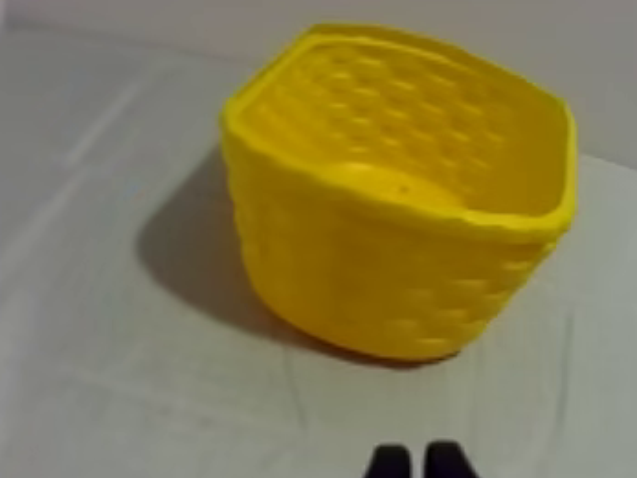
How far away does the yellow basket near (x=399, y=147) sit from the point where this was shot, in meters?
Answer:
Looks like 0.540 m.
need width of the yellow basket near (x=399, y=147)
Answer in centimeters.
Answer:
Close to 17.3 cm.
